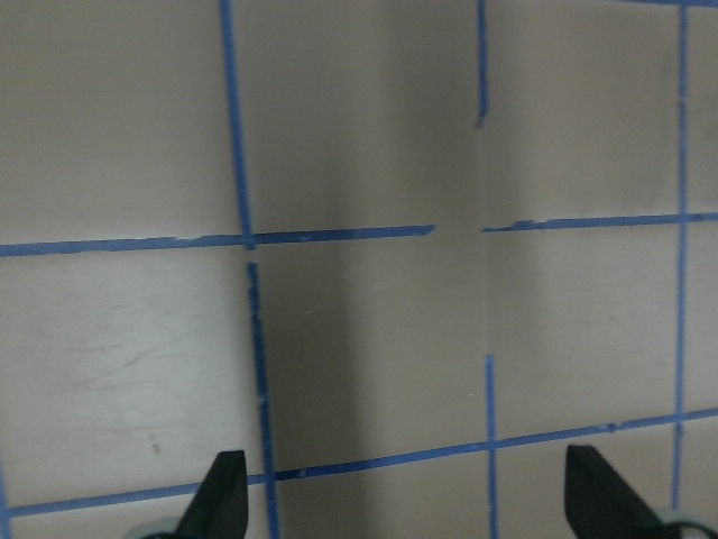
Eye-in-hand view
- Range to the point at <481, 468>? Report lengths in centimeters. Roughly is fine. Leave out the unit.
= 55
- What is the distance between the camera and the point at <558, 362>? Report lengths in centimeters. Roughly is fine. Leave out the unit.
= 55
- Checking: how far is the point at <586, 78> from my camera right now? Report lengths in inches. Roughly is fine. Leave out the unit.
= 20
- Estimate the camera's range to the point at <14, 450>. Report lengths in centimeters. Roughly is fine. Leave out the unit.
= 48
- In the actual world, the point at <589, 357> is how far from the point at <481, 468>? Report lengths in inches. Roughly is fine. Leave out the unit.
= 6
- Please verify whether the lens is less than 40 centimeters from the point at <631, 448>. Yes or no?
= No.
